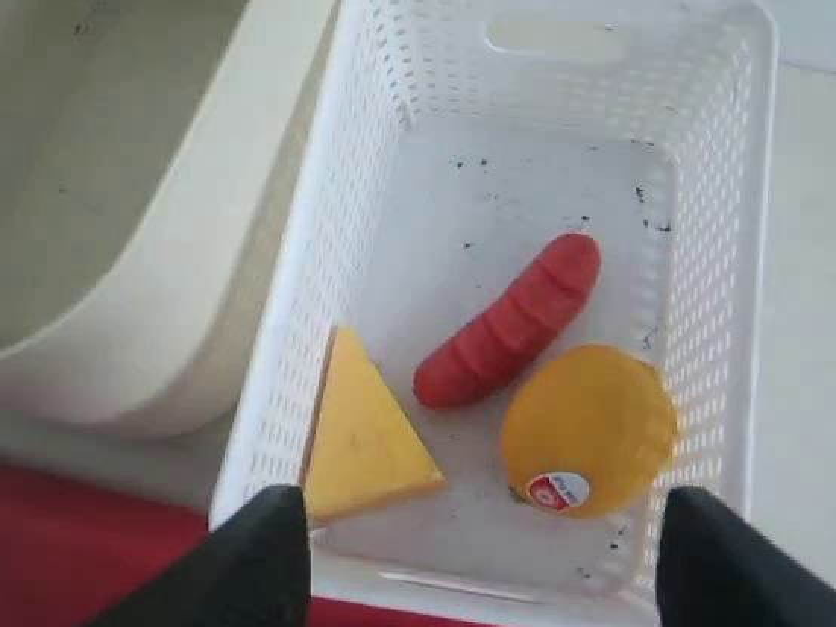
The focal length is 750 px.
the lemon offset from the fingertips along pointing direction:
11.7 centimeters
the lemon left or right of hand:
right
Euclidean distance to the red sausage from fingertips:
16.4 centimeters
